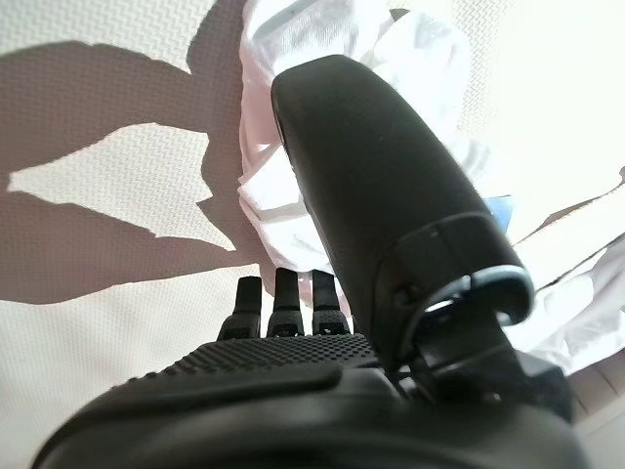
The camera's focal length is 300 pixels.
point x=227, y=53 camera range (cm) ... 15
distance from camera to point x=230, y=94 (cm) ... 16
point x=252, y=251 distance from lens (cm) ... 24
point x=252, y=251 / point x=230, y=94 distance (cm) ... 12
